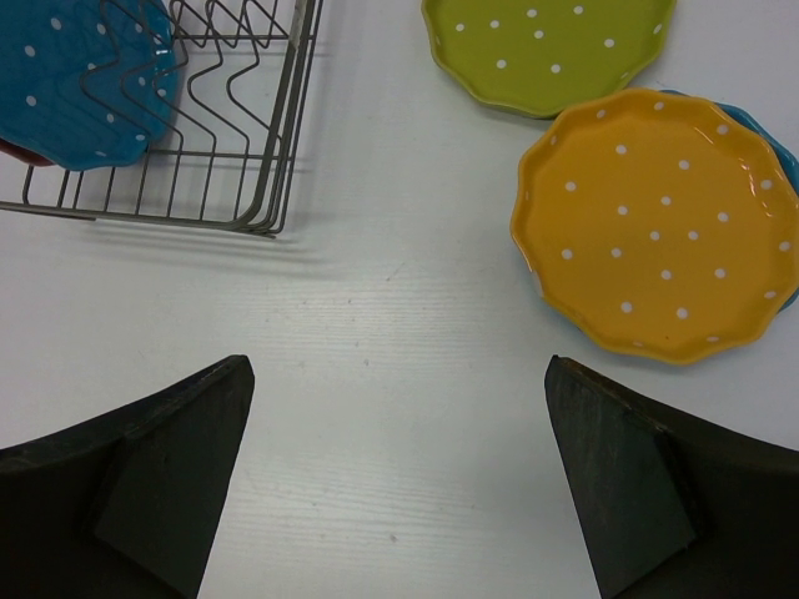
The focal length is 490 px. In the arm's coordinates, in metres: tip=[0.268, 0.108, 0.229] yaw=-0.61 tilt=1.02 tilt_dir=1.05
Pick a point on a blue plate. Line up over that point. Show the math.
Blue plate: at (109, 46)
Going straight down, the gripper lands at: (441, 373)
Offset right in the image ≈ -0.247 m
Offset up in the image ≈ 0.248 m
Image right, in the arm's axes = (cos(yaw), sin(yaw)) = (cos(-0.61), sin(-0.61)) = (0.820, -0.573)
Image up, in the arm's axes = (-sin(yaw), cos(yaw)) = (0.573, 0.820)
Move = offset right * image right + offset up * image up = -0.247 * (0.820, -0.573) + 0.248 * (0.573, 0.820) = (-0.060, 0.345) m
Goal = tip + move = (0.268, 0.108) + (-0.060, 0.345) = (0.208, 0.453) m
Distance to move = sqrt((-0.060)^2 + 0.345^2) = 0.350 m
Lined up before the move (within 0.02 m)? 0.350 >= 0.02, so no
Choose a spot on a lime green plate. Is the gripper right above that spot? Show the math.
Lime green plate: at (531, 56)
Going straight down, the gripper lands at: (441, 373)
Offset right in the image ≈ 0.077 m
Offset up in the image ≈ 0.251 m
Image right, in the arm's axes = (cos(yaw), sin(yaw)) = (cos(-0.61), sin(-0.61)) = (0.820, -0.573)
Image up, in the arm's axes = (-sin(yaw), cos(yaw)) = (0.573, 0.820)
Move = offset right * image right + offset up * image up = 0.077 * (0.820, -0.573) + 0.251 * (0.573, 0.820) = (0.207, 0.162) m
Goal = tip + move = (0.268, 0.108) + (0.207, 0.162) = (0.475, 0.270) m
Distance to move = sqrt(0.207^2 + 0.162^2) = 0.263 m
Lined up (within 0.02 m)? 0.263 >= 0.02, so no
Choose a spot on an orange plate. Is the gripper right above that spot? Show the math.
Orange plate: at (656, 221)
Going straight down, the gripper lands at: (441, 373)
Offset right in the image ≈ 0.153 m
Offset up in the image ≈ 0.103 m
Image right, in the arm's axes = (cos(yaw), sin(yaw)) = (cos(-0.61), sin(-0.61)) = (0.820, -0.573)
Image up, in the arm's axes = (-sin(yaw), cos(yaw)) = (0.573, 0.820)
Move = offset right * image right + offset up * image up = 0.153 * (0.820, -0.573) + 0.103 * (0.573, 0.820) = (0.184, -0.003) m
Goal = tip + move = (0.268, 0.108) + (0.184, -0.003) = (0.452, 0.105) m
Distance to move = sqrt(0.184^2 + (-0.003)^2) = 0.184 m
Lined up (within 0.02 m)? 0.184 >= 0.02, so no
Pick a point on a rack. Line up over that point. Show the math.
Rack: at (220, 169)
Going straight down, the gripper lands at: (441, 373)
Offset right in the image ≈ -0.187 m
Offset up in the image ≈ 0.175 m
Image right, in the arm's axes = (cos(yaw), sin(yaw)) = (cos(-0.61), sin(-0.61)) = (0.820, -0.573)
Image up, in the arm's axes = (-sin(yaw), cos(yaw)) = (0.573, 0.820)
Move = offset right * image right + offset up * image up = -0.187 * (0.820, -0.573) + 0.175 * (0.573, 0.820) = (-0.053, 0.251) m
Goal = tip + move = (0.268, 0.108) + (-0.053, 0.251) = (0.215, 0.359) m
Distance to move = sqrt((-0.053)^2 + 0.251^2) = 0.257 m
Lined up before the move (within 0.02 m)? 0.257 >= 0.02, so no
